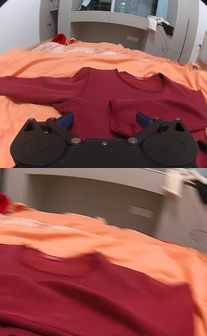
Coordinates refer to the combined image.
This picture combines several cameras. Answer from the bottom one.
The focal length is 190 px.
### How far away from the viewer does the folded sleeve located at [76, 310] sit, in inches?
8.8 inches

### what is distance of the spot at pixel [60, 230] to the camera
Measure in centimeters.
54.1 centimeters

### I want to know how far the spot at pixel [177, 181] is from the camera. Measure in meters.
1.409 meters

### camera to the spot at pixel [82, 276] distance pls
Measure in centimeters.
32.2 centimeters

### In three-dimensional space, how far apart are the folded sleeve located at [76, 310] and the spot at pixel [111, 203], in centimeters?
201.2 centimeters

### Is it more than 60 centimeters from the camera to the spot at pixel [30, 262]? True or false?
false

